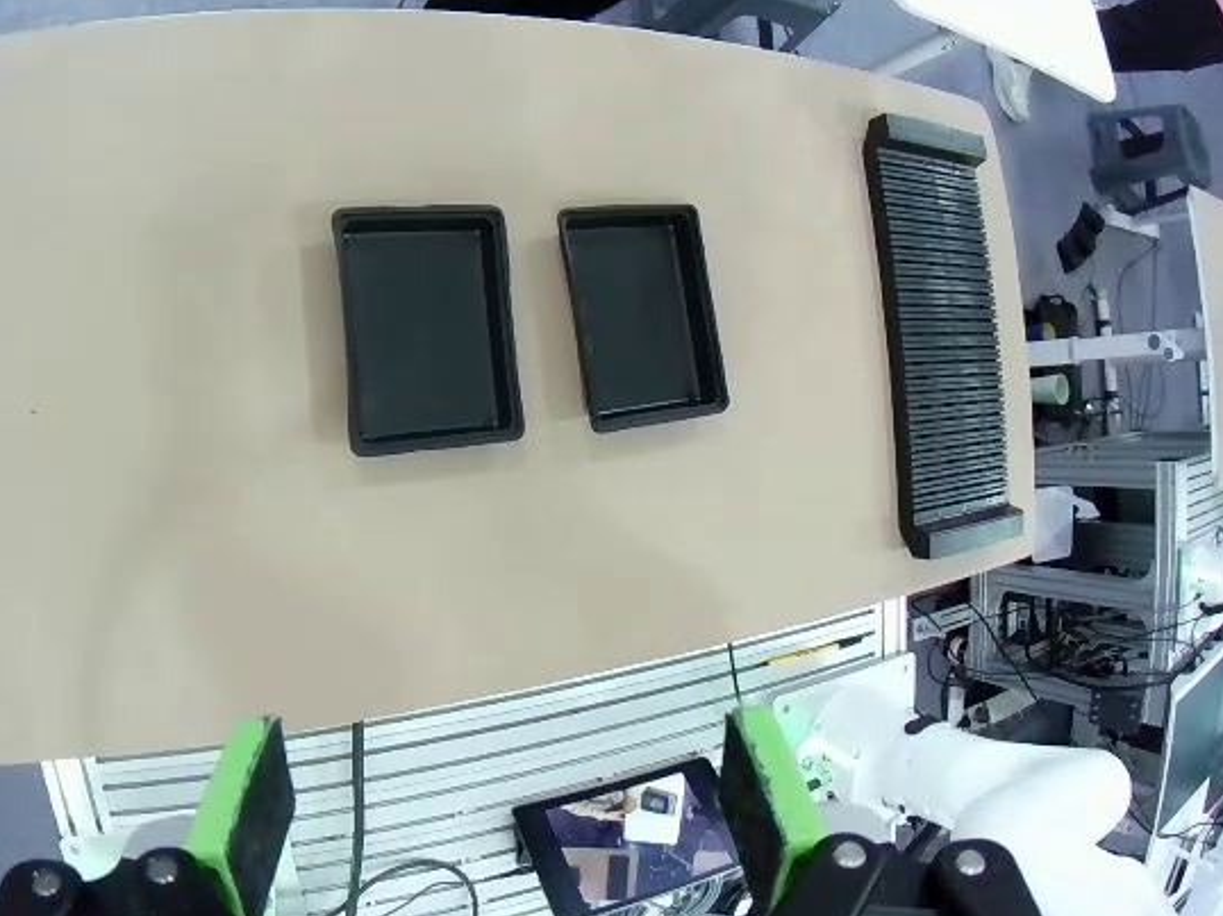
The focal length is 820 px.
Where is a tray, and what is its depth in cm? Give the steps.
Location: (421, 269)
Opposite edges: (419, 208), (437, 448)
Span in pixels = √((437 − 419)² + (448 − 208)²) = 241 px
Physical span ≈ 19.0 cm
Depth = focal length × physical span ÷ span in pixels = 820 × 19.0 ÷ 241 = 64.6 cm
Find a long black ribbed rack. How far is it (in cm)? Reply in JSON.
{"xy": [921, 162], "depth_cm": 79.4}
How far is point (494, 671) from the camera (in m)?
0.68
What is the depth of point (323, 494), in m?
0.63
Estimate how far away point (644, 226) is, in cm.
70.6
